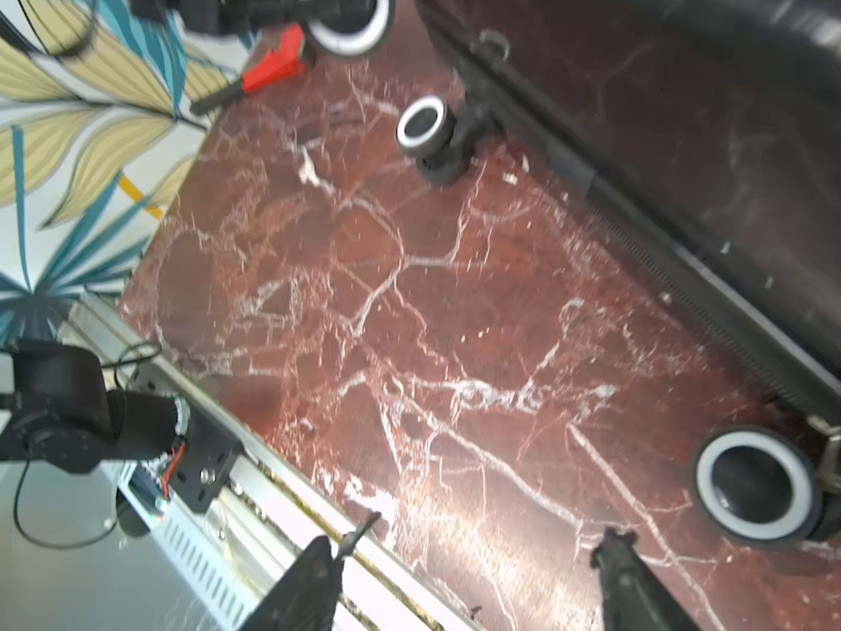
**Question:** How far in front of the end effector tip, along its axis, is the wheel located at (x=756, y=489)? (Unit: metres) Roughly is fine. Digits only.
**Answer:** 0.08

**Question:** hmm, the wheel located at (x=756, y=489)... left of my hand or right?
**Answer:** right

